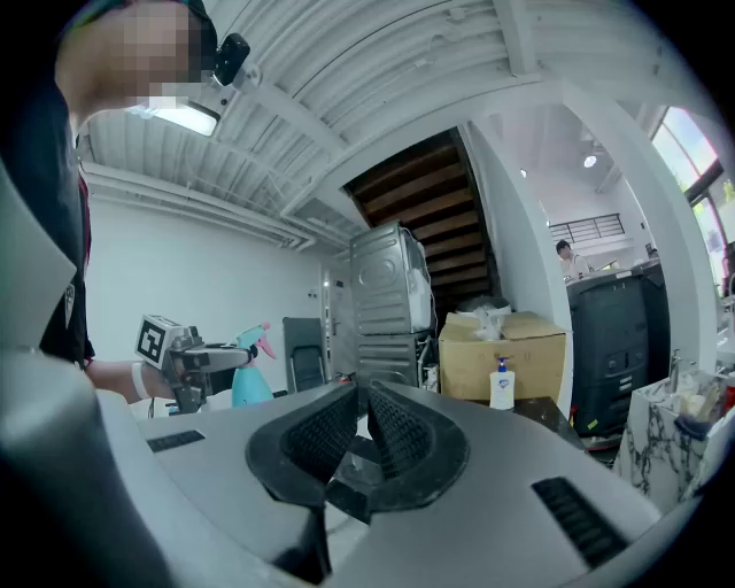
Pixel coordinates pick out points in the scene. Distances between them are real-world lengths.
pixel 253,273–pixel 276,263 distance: 0.40 meters.
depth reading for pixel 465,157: 1.24 meters.
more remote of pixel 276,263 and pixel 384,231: Pixel 276,263.
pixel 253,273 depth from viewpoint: 2.09 meters.
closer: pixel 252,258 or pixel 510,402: Pixel 510,402.
